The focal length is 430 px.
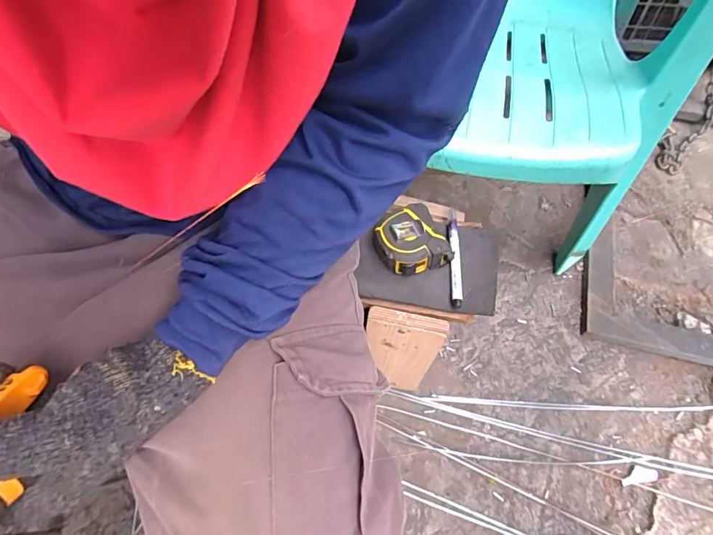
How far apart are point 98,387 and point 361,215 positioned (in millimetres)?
182

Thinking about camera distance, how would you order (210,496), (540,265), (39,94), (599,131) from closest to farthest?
(39,94), (210,496), (599,131), (540,265)

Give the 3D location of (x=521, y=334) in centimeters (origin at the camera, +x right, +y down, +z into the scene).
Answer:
(30.6, 12.3, 78.5)

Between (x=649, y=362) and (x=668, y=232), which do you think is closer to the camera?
(x=649, y=362)

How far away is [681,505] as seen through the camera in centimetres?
64.0

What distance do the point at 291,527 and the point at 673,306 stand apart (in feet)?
2.848

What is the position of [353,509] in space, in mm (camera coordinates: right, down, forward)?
(-1, 135, 242)

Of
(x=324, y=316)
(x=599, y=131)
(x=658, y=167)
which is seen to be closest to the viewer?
(x=324, y=316)

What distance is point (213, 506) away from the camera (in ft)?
0.762

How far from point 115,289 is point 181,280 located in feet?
0.368

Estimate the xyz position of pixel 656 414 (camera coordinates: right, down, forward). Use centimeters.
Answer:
(50.6, 24.7, 70.6)

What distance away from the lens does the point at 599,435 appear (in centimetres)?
70.1

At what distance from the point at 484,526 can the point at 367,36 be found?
689 millimetres

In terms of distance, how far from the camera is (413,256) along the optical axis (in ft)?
1.609

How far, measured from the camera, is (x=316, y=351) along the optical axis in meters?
0.287

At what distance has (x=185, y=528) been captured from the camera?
0.231 metres

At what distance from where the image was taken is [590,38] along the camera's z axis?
70.0 centimetres

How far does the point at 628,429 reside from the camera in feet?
2.324

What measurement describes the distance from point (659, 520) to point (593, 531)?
0.104 metres

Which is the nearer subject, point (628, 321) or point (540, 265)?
point (628, 321)

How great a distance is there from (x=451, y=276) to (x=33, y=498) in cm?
40.6

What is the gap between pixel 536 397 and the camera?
72.5 centimetres
